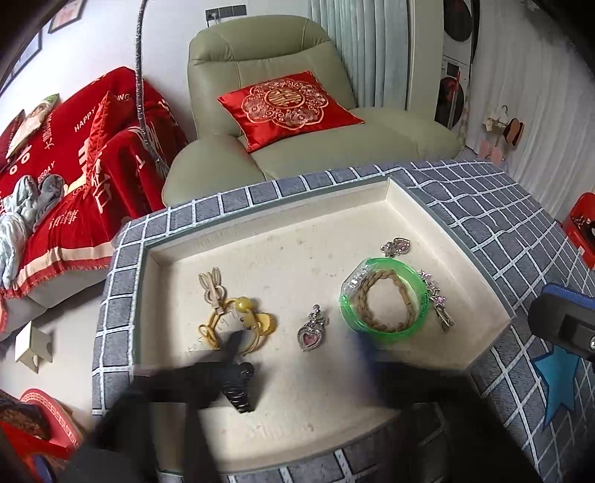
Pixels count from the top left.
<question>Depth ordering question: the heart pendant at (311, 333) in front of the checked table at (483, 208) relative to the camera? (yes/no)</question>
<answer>Yes</answer>
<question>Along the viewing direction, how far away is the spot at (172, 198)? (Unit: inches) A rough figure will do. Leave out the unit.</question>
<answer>18</answer>
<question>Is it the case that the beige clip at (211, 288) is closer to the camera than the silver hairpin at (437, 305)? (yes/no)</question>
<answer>No</answer>
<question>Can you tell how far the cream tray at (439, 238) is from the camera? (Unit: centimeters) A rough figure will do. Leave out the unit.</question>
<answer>20</answer>
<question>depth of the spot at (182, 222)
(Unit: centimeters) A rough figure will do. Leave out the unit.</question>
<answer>27</answer>
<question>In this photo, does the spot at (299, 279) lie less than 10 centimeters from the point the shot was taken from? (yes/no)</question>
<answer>No</answer>
